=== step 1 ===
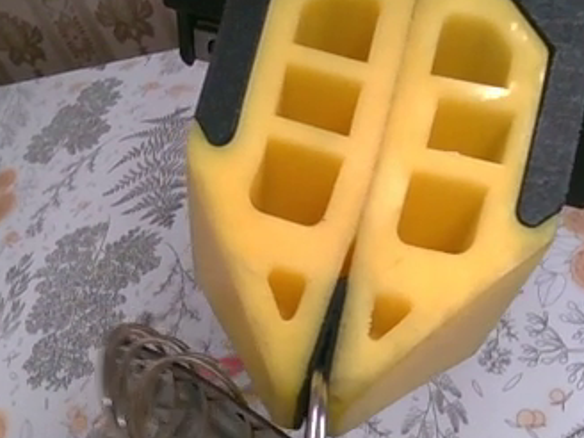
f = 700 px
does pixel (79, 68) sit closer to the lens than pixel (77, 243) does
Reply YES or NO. NO.
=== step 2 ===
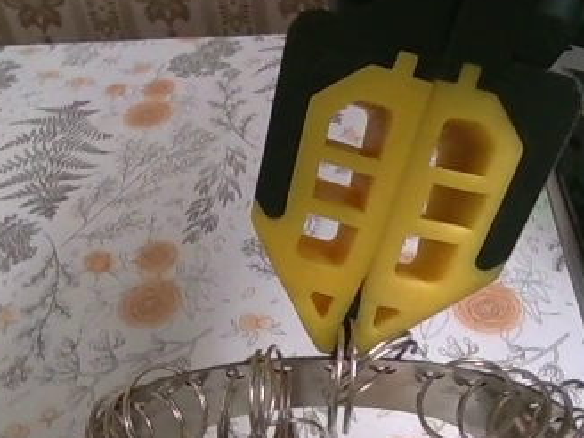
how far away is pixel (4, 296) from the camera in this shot 44.1 centimetres.
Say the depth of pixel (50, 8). 74.4 centimetres.
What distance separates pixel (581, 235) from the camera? 42.9 centimetres.
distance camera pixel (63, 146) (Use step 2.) 56.4 centimetres.
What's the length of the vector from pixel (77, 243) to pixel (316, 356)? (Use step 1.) 49.3 centimetres.
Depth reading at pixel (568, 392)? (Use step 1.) 34.7 centimetres.
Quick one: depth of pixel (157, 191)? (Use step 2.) 50.9 centimetres.
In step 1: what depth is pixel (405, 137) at 9.2 centimetres.
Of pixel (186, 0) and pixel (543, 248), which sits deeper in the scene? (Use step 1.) Pixel (186, 0).
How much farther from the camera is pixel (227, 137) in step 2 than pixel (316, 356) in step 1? 46.8 centimetres.
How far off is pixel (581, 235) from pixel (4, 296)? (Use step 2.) 36.6 centimetres.
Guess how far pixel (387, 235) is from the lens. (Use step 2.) 13.1 centimetres.
